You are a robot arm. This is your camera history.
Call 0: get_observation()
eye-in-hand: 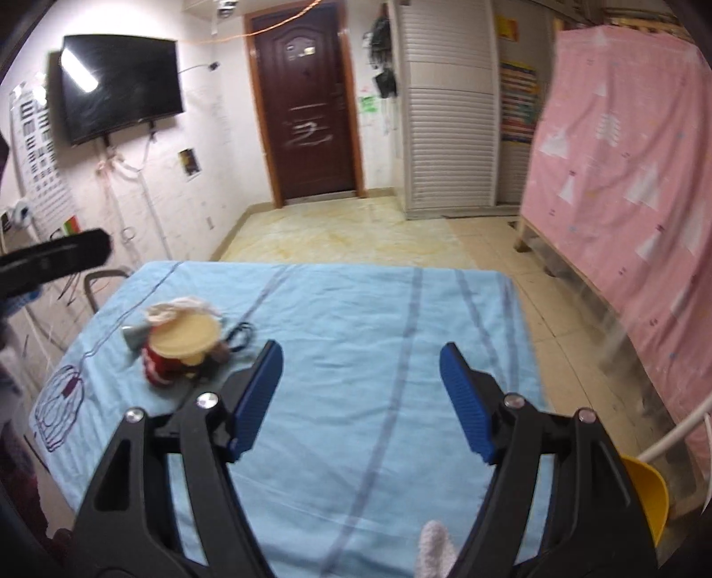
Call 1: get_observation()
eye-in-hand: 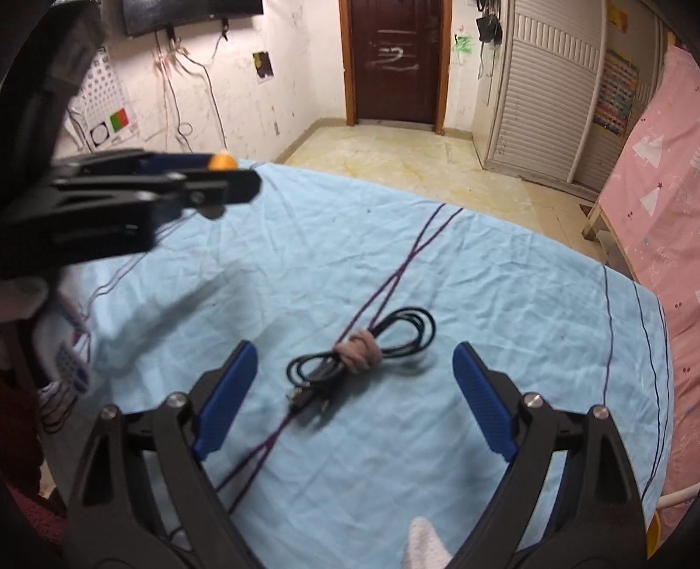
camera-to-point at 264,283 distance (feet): 0.6
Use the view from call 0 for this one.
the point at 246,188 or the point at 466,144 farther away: point at 246,188
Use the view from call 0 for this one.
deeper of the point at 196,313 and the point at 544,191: point at 544,191
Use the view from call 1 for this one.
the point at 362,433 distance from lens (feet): 0.4
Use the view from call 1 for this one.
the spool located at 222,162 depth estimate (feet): 0.5
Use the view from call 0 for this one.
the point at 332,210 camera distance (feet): 7.9
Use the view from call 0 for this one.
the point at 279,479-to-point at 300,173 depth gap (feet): 7.7
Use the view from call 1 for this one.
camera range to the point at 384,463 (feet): 0.3
